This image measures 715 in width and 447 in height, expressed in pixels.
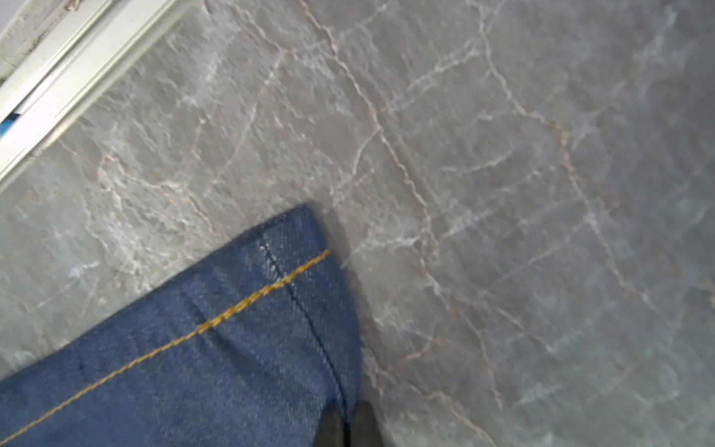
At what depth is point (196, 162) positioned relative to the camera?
0.305 feet

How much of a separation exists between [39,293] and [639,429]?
0.597 feet

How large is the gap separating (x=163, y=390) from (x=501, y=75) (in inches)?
4.98

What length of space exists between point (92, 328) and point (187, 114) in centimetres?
7.2

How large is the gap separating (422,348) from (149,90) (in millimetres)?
102

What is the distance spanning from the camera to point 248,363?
0.094 m

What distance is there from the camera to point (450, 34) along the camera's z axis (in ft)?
0.276

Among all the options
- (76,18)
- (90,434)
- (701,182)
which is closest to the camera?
(701,182)

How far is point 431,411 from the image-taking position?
9.6 centimetres

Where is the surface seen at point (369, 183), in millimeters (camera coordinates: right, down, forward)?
(3, -10, 90)

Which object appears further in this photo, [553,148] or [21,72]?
[21,72]

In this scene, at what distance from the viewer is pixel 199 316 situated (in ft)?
0.311

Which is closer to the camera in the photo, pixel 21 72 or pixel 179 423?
pixel 179 423

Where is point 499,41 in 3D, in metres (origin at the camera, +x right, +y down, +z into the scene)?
(0.034, -0.041, 0.083)

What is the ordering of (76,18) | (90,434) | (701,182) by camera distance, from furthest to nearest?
(76,18), (90,434), (701,182)

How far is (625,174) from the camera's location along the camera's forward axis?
8.5 centimetres

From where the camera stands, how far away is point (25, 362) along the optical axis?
10.6 centimetres

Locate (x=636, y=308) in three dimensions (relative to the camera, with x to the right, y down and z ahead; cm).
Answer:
(7.0, 2.0, 8.8)

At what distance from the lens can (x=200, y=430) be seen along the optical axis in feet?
0.325

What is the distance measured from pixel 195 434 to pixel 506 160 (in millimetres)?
117

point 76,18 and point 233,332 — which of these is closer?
point 233,332

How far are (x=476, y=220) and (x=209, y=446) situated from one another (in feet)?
0.334

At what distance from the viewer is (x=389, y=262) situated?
0.092 meters
